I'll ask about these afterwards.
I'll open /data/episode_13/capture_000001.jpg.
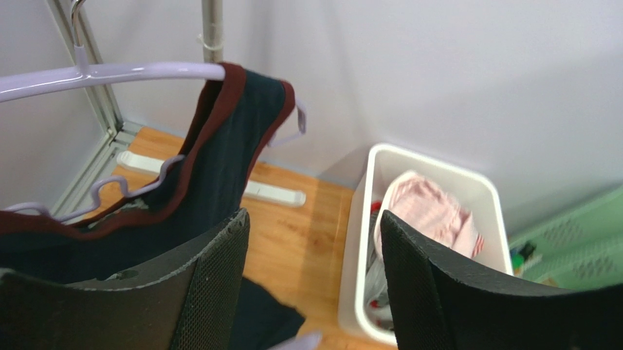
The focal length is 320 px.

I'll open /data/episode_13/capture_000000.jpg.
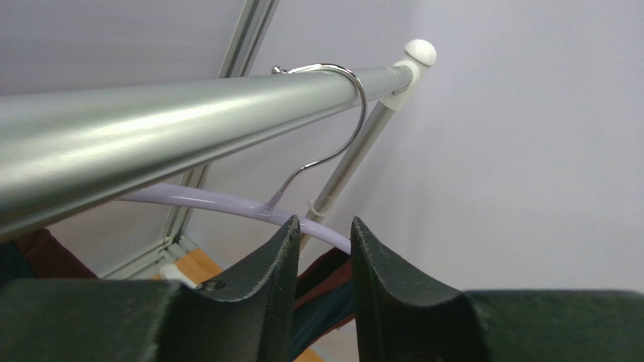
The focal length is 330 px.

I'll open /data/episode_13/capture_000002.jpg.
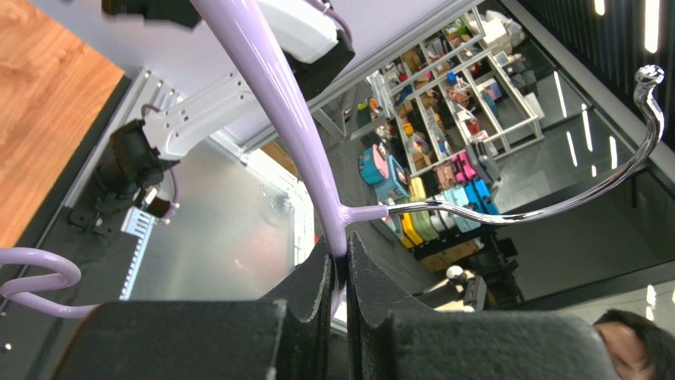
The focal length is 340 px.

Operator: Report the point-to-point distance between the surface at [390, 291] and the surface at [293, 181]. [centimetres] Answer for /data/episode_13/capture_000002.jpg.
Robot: About 100 cm, straight-line.
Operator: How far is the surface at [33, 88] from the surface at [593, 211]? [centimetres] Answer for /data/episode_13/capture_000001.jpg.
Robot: They're about 88 cm apart.
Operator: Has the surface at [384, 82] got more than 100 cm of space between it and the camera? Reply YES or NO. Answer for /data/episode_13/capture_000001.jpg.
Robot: NO
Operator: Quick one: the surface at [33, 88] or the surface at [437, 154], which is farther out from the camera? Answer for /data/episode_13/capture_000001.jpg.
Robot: The surface at [437, 154], it's more distant.
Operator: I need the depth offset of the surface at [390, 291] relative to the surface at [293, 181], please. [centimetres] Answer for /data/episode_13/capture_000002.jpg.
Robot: About -99 cm.
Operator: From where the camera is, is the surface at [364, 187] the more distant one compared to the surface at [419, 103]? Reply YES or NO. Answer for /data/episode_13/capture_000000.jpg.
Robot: YES
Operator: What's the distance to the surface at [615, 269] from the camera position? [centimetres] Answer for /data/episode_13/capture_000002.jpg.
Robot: It's 343 cm away.
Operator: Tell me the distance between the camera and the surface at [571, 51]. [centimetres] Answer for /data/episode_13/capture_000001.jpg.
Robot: Its depth is about 42 cm.
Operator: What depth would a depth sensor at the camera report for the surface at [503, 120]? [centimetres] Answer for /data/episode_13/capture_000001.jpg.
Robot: 53 cm.
